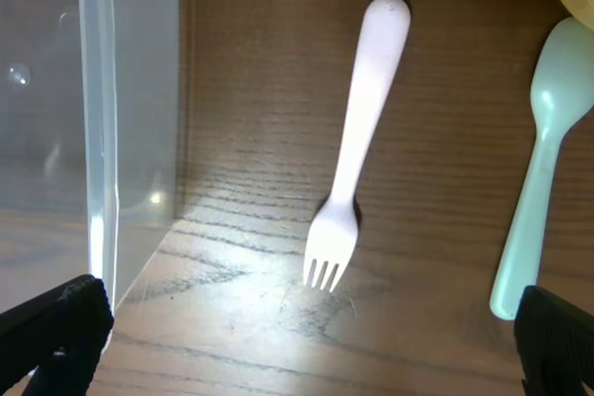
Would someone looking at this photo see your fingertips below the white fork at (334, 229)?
yes
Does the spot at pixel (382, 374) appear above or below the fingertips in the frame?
below
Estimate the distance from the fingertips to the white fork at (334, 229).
0.130 m
